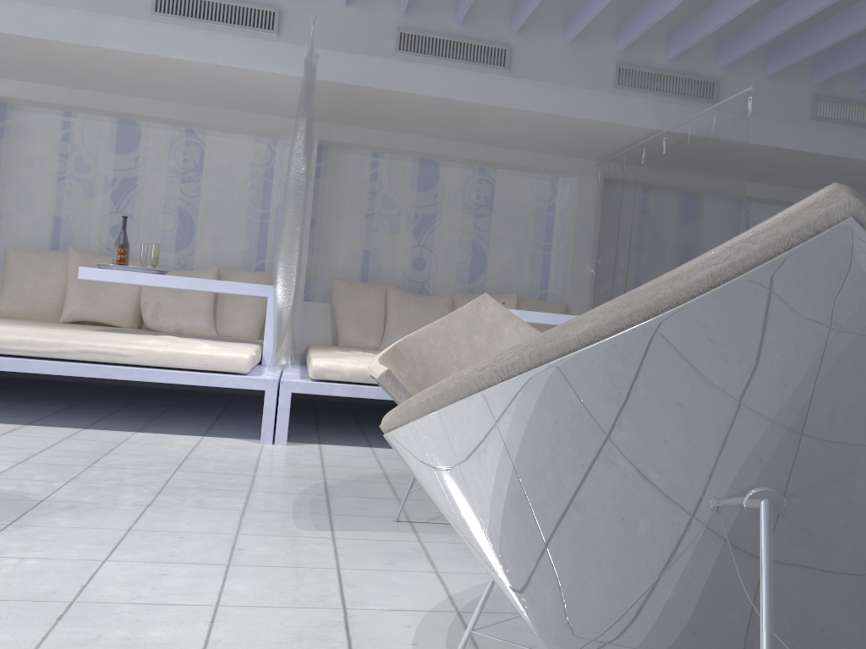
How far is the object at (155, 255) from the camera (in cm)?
425.8
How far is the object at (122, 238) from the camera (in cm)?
426.6
